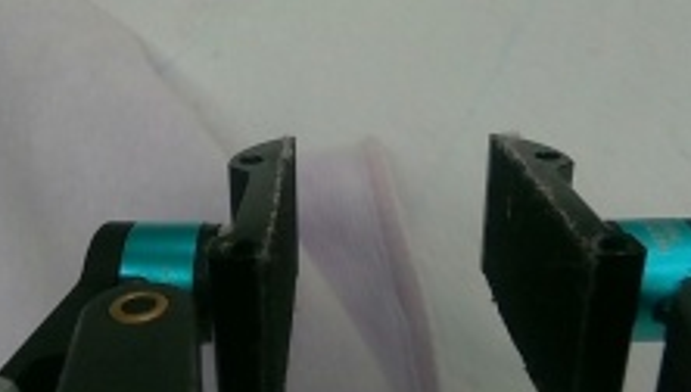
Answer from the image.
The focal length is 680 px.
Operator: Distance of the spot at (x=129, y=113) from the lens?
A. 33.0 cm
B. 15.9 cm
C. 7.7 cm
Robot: B
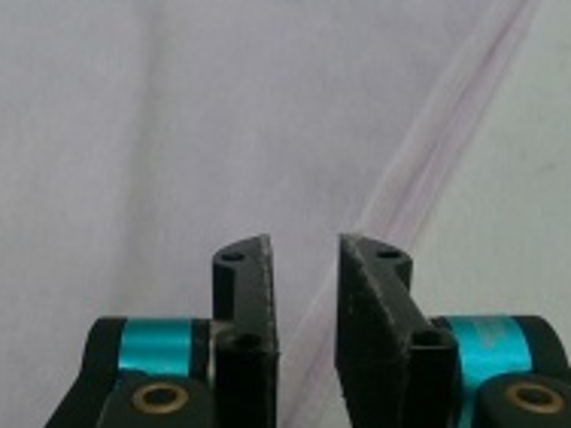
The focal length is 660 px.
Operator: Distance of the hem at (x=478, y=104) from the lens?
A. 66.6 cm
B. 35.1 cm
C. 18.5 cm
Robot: C
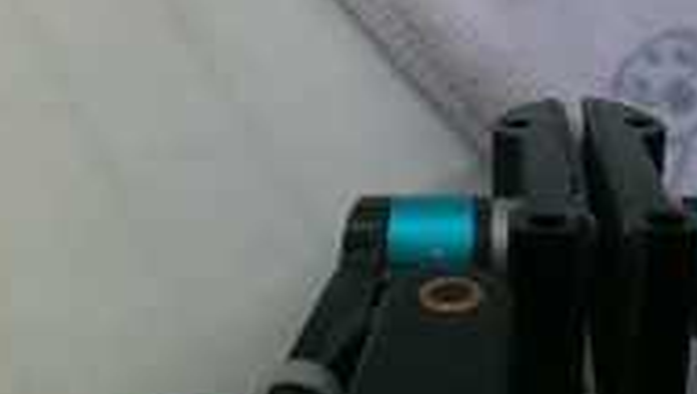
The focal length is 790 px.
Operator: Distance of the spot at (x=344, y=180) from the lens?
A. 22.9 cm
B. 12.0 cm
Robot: B
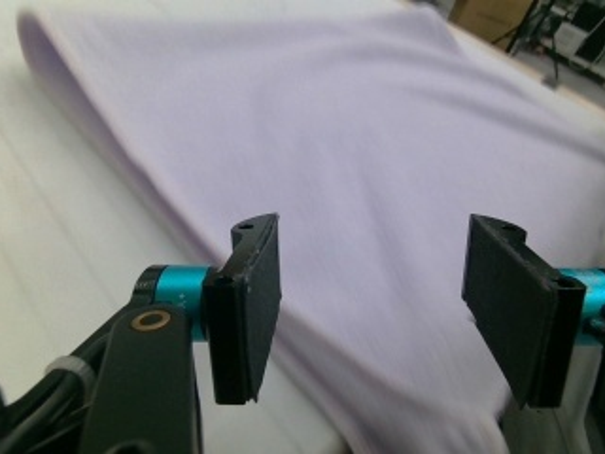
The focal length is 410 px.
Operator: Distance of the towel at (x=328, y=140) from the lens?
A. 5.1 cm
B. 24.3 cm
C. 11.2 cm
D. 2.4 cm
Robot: B
